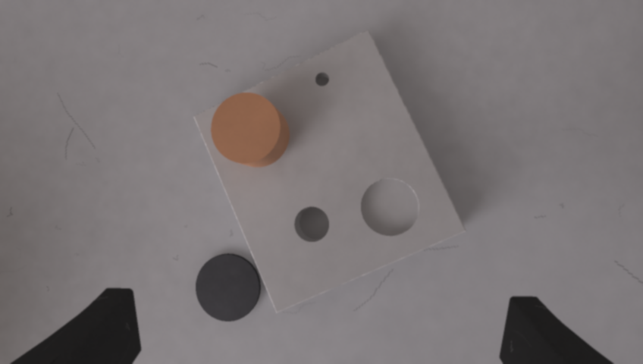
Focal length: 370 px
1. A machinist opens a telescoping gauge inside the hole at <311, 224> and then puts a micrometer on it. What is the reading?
1.2 centimeters
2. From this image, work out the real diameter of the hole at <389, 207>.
2.0 centimeters
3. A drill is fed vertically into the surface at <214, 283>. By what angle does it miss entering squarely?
0°
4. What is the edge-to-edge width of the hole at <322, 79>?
0.5 centimeters
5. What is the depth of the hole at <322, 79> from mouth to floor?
0.5 centimeters
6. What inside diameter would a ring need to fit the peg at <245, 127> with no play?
2.3 centimeters
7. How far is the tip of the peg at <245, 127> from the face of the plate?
1.5 centimeters
